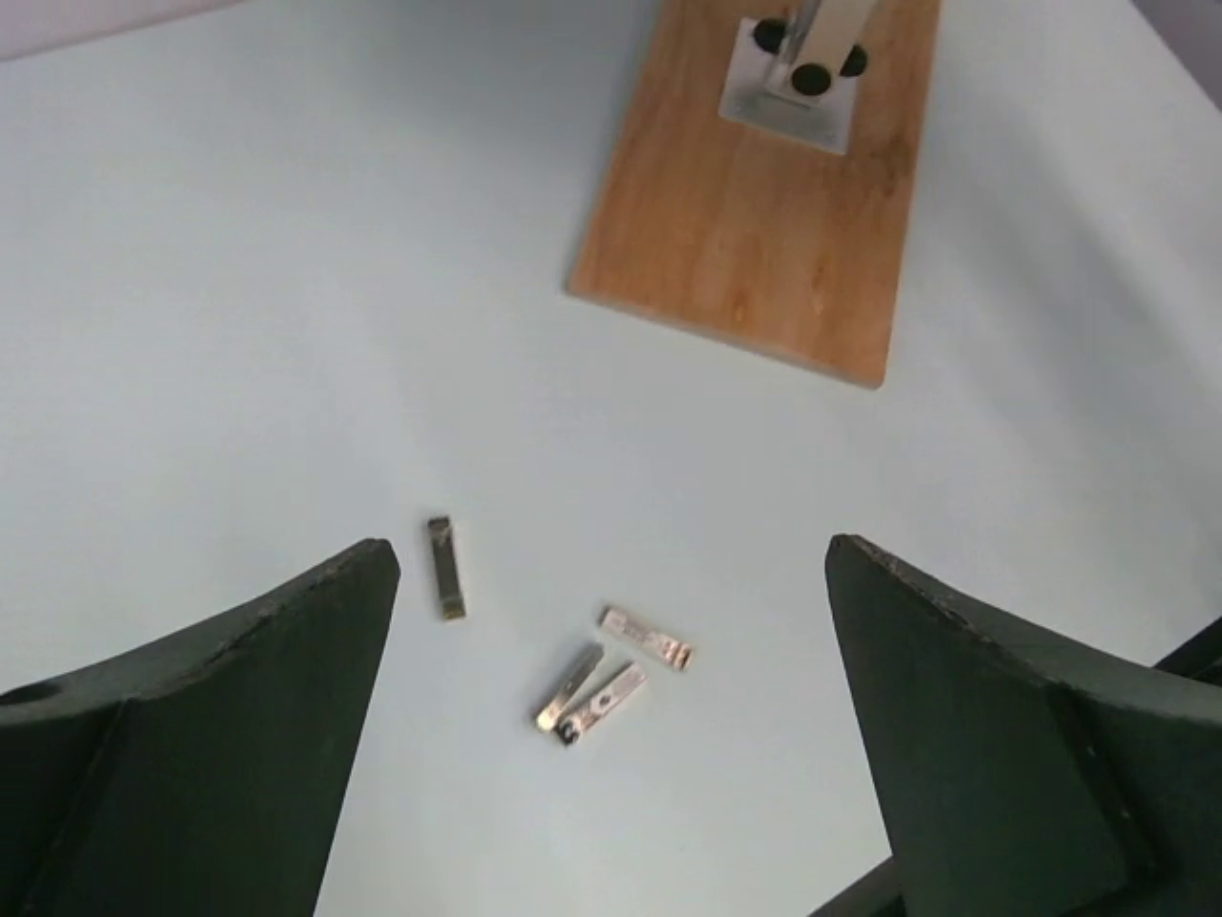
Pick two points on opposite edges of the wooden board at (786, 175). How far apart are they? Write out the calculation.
Actual size ≈ 22.1 cm
Edge pixels: (615, 149), (909, 194)
Size in the image = √((909 − 615)² + (194 − 149)²) = 297 px
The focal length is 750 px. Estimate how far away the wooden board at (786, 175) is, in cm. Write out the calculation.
Depth = focal length × actual size / size in the image = 750 × 22.1 / 297 = 55.8 cm
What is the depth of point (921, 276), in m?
0.541
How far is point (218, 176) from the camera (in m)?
0.476
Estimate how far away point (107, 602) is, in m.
0.396
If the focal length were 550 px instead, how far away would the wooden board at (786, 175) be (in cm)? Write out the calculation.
Depth = focal length × actual size / size in the image = 550 × 22.1 / 297 = 40.9 cm
